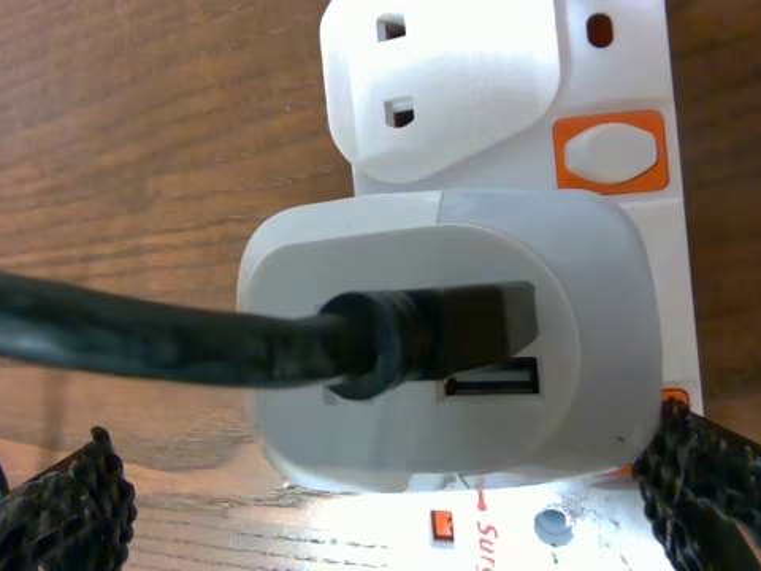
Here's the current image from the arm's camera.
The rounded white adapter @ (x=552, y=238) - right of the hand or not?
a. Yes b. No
a
